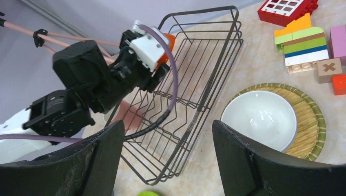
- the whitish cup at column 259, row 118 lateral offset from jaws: right: 6.6 inches
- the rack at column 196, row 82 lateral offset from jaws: right: 2.8 inches
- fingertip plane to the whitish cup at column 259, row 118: 4.2 inches
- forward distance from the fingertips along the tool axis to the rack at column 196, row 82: 11.2 inches
